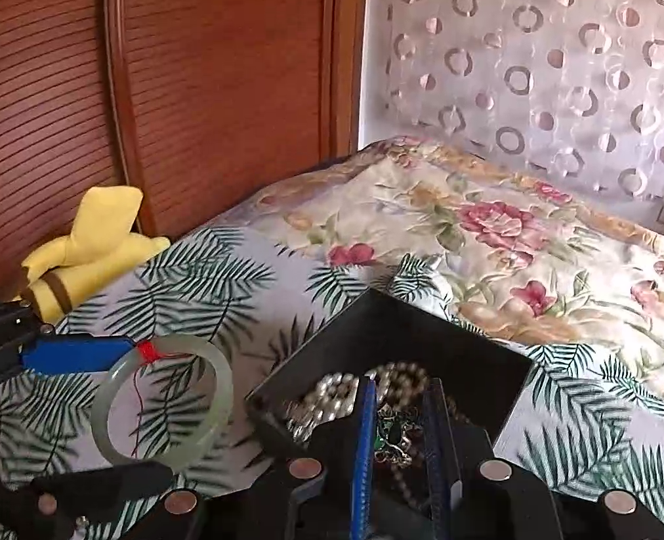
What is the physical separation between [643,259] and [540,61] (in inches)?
45.84

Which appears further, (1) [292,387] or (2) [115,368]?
(1) [292,387]

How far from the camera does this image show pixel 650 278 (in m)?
0.815

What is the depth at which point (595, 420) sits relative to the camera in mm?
239

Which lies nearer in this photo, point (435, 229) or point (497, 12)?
point (435, 229)

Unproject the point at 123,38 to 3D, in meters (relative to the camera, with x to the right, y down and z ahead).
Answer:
(-0.467, -0.489, 0.677)

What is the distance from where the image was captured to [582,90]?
1470 mm

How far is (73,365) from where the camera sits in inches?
6.38

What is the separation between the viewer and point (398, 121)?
218.5cm

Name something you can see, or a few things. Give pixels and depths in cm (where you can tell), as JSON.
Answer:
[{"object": "bangle", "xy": [100, 410]}, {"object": "wooden wardrobe", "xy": [74, 46]}, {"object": "floral bedspread", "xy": [533, 243], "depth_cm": 95.2}, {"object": "yellow plush toy", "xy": [87, 249], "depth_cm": 58.3}, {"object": "box", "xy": [402, 328], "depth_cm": 28.1}]

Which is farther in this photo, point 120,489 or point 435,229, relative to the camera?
point 435,229

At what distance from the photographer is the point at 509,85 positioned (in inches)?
66.68

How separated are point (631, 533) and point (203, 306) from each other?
14.51 inches

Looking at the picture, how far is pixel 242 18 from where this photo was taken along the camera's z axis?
0.895 m

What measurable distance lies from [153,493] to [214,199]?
104.1 centimetres

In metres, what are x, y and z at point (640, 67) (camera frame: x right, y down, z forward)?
(1.298, -0.937, 1.226)

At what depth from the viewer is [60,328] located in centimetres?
35.0

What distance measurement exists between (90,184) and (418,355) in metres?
0.852
